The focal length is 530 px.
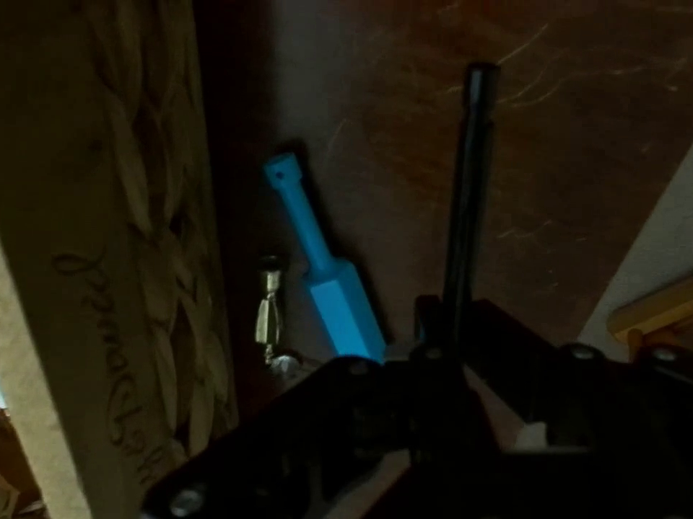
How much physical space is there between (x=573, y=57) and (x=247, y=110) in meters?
0.122

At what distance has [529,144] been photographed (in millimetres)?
203

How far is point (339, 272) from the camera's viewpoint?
0.752ft

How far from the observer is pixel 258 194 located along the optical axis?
0.744 ft

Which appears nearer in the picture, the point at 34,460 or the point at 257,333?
the point at 34,460

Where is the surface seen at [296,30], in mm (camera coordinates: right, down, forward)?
(-18, -83, 193)

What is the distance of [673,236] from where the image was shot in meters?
0.827

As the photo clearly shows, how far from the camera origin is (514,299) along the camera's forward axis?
24.0 cm

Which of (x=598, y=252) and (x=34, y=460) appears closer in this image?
(x=34, y=460)

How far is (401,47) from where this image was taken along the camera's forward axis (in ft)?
0.629

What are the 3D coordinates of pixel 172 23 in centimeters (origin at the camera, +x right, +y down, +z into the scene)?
(-5.6, -7.6, 17.4)

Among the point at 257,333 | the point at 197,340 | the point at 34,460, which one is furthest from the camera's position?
the point at 257,333

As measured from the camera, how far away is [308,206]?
222 mm

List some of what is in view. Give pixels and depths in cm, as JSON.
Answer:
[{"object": "pen", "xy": [468, 194], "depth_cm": 13.8}]

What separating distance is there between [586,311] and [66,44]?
0.721 feet

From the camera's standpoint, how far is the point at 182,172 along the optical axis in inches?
7.35

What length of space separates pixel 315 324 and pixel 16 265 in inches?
6.41
